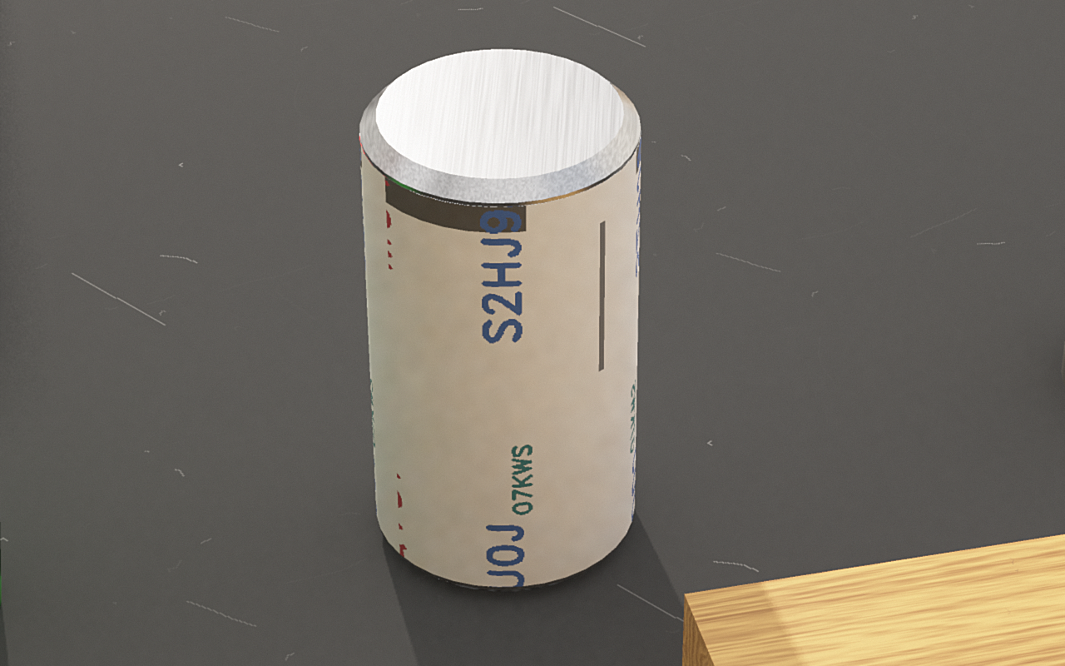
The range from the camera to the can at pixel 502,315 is seven hundred eight millimetres.
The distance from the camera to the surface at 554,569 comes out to seven hundred fifty-five millimetres.
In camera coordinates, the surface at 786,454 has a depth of eight hundred six millimetres.
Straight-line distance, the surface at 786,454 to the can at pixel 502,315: one hundred twenty-eight millimetres.
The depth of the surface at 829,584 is six hundred eighty-five millimetres.
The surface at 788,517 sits seven hundred eighty-five millimetres from the camera.
